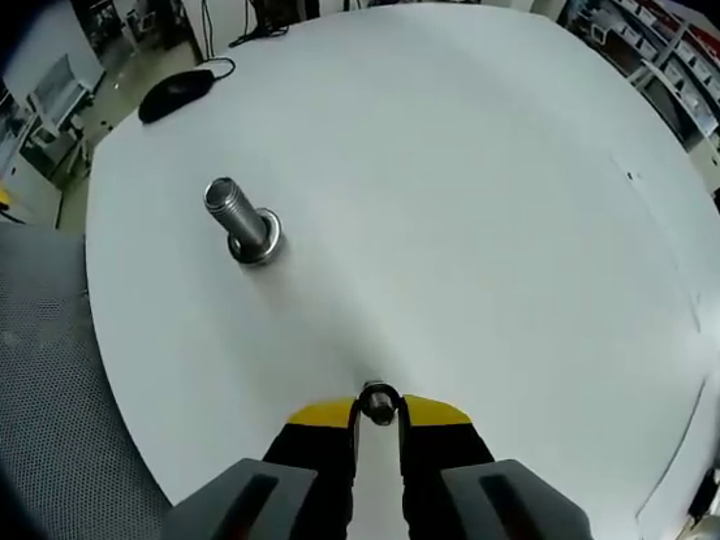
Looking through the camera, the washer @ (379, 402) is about 12 cm away.
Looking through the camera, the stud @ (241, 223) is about 13 cm away.
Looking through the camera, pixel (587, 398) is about 14 cm away.
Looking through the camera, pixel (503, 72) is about 25 cm away.
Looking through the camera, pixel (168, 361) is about 15 cm away.
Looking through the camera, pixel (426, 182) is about 19 cm away.
